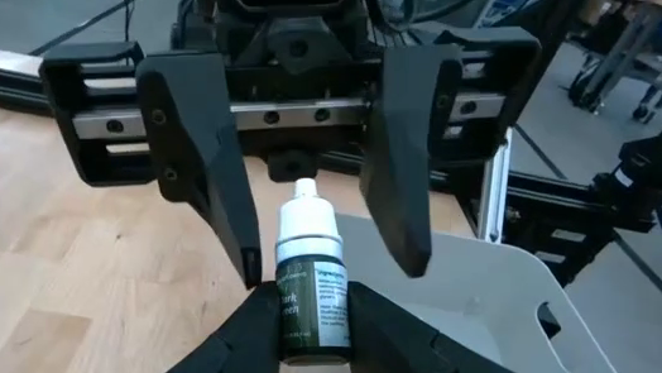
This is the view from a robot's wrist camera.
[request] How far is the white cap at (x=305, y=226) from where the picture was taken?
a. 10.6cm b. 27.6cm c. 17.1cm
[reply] a
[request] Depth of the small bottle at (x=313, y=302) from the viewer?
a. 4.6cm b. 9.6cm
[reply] b
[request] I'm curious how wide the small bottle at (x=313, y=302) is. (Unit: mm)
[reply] 17mm
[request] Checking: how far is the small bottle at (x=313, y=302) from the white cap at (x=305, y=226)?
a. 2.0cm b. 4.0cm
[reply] a
